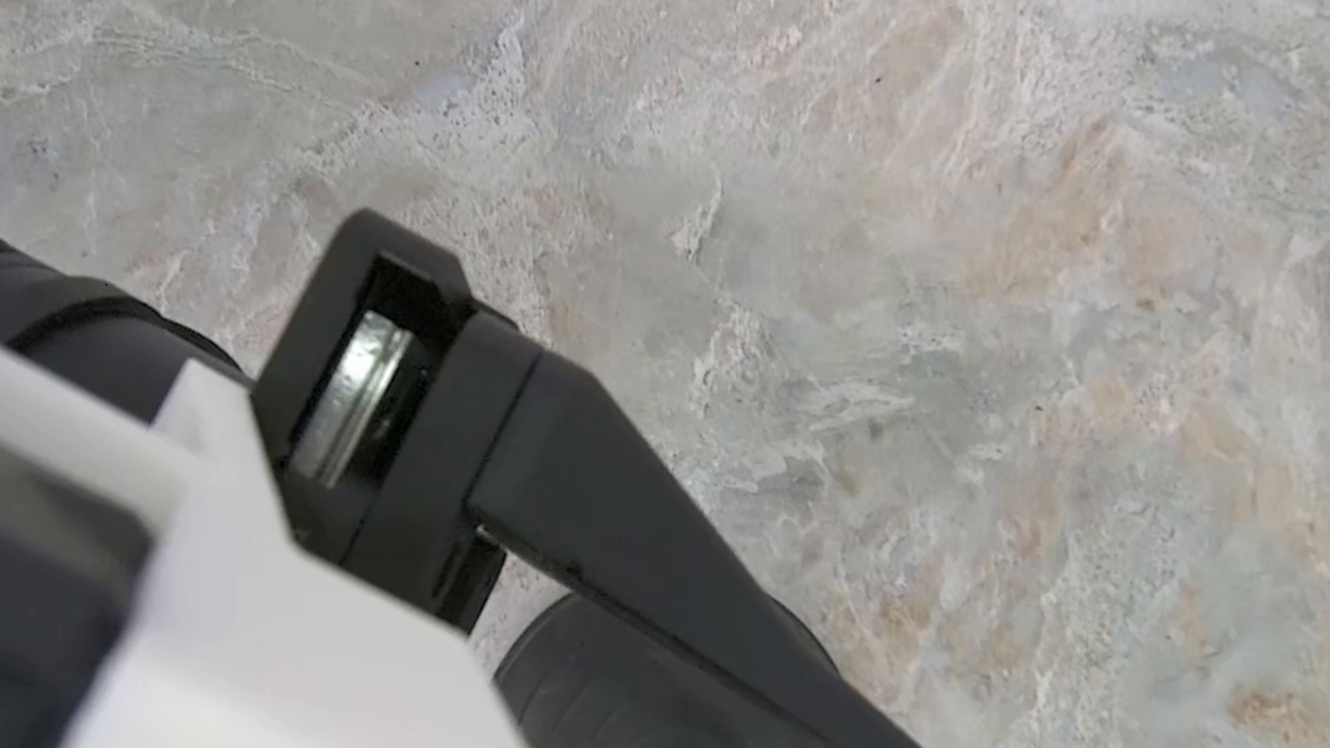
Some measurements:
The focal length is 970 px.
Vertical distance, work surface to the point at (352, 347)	0.178 m.
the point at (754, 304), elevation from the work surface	0.000 m.
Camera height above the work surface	0.294 m.
